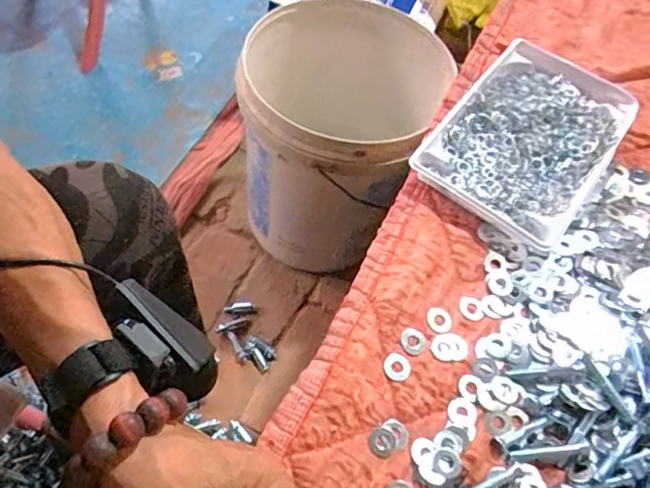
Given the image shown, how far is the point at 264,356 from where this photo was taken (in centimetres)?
89.2

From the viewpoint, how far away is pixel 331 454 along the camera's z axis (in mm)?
397

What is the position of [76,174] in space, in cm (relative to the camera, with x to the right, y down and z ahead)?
(-18.2, -5.1, 38.1)

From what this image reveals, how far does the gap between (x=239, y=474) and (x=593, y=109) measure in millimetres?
508

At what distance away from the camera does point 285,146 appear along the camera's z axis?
2.289 feet

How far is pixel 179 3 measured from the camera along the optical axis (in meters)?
1.19

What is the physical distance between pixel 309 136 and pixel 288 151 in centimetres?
3.8

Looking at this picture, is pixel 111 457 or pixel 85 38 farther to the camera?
pixel 85 38

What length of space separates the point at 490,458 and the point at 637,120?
1.299ft

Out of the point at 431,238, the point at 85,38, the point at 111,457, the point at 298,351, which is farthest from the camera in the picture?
the point at 85,38

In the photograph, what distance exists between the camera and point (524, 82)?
592 millimetres

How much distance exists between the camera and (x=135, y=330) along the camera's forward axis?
1.002 feet

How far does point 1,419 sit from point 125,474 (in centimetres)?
37.7

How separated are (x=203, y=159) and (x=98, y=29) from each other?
350 mm

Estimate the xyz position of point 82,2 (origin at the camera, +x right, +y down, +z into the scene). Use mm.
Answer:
(-549, -545, 1180)

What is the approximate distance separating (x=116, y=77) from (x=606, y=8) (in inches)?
35.60

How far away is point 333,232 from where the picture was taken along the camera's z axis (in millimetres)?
843

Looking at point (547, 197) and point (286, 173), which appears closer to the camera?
point (547, 197)

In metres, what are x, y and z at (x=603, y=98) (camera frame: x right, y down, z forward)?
(0.291, -0.153, 0.587)

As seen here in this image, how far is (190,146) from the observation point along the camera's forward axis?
1.08 meters

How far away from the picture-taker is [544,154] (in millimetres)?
553

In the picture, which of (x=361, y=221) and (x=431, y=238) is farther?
(x=361, y=221)

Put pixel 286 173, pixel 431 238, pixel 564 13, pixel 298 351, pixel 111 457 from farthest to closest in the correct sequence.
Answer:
pixel 298 351
pixel 286 173
pixel 564 13
pixel 431 238
pixel 111 457
